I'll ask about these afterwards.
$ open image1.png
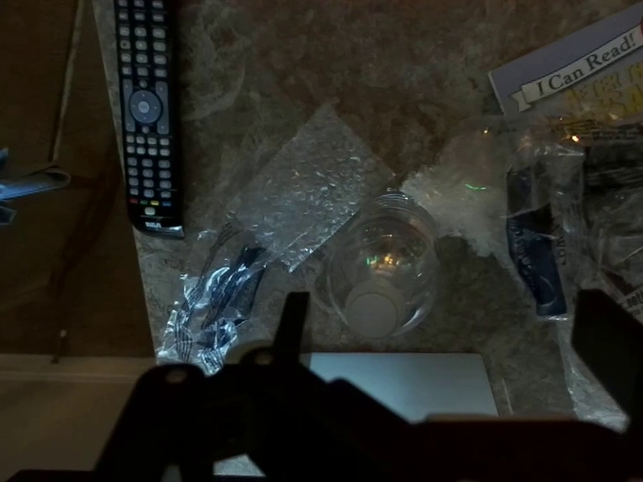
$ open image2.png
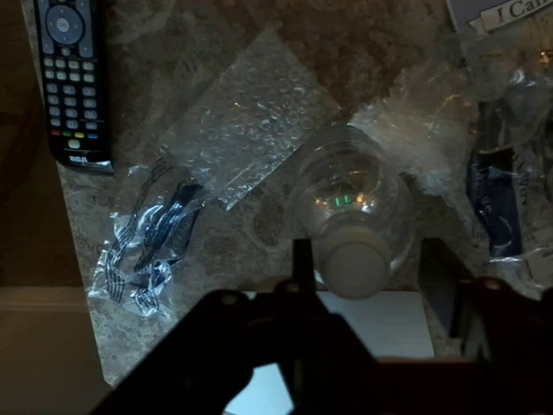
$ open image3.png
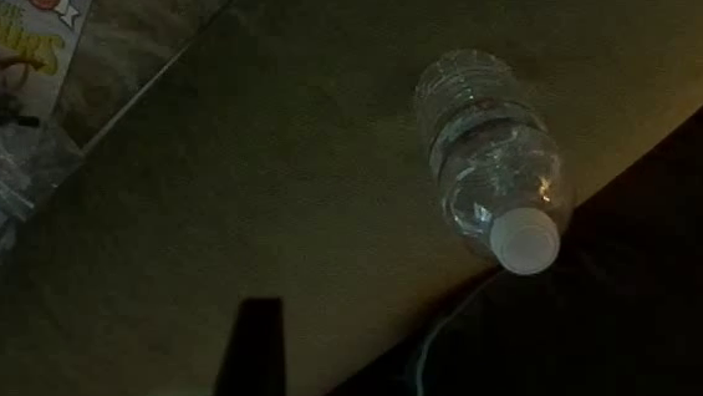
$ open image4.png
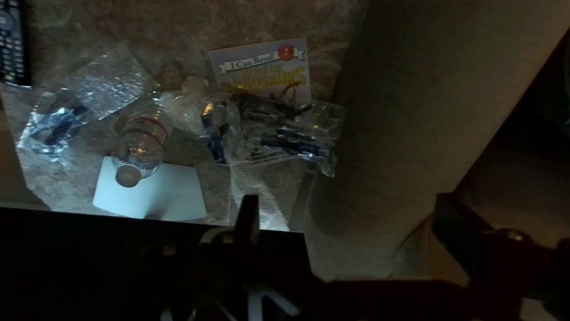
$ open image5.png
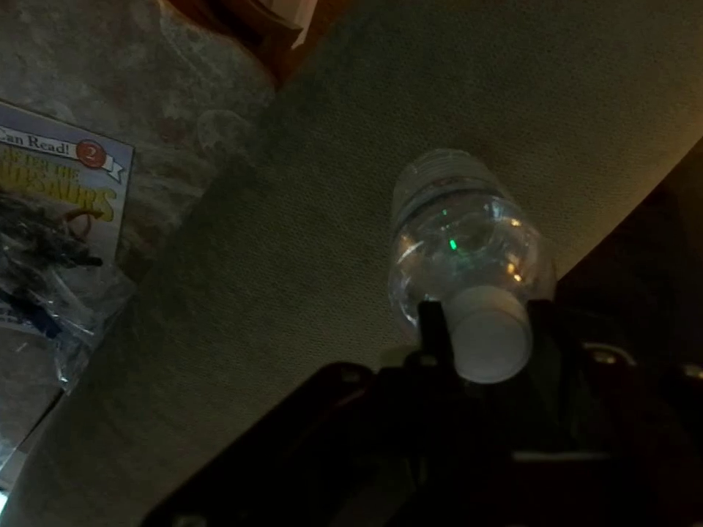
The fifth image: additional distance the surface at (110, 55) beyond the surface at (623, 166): 0.105 meters
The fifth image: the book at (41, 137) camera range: 0.506 meters
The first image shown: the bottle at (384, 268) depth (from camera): 0.258 meters
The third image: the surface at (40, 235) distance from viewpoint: 0.674 meters
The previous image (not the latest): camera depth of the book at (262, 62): 0.535 meters
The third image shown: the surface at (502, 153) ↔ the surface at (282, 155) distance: 0.211 meters
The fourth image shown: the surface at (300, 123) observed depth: 0.544 meters
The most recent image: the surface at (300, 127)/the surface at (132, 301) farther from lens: The surface at (132, 301)
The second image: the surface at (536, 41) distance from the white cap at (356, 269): 0.249 meters
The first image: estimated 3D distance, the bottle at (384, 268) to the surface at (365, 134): 0.178 meters
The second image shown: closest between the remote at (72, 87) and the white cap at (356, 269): The white cap
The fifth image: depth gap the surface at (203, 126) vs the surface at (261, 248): 0.101 meters
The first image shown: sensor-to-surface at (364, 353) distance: 0.456 meters
